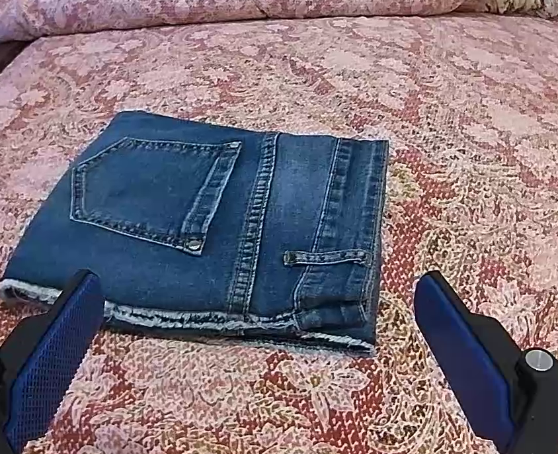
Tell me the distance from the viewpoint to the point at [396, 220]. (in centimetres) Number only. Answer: 33.2
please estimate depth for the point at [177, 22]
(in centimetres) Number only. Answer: 75.6
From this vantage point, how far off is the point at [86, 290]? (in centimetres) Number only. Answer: 10.8
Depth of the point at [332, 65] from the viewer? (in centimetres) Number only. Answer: 58.3
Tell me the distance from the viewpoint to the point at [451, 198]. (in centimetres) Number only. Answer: 34.6
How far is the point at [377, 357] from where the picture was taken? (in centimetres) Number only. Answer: 23.7
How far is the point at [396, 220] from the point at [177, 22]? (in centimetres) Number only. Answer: 67.1
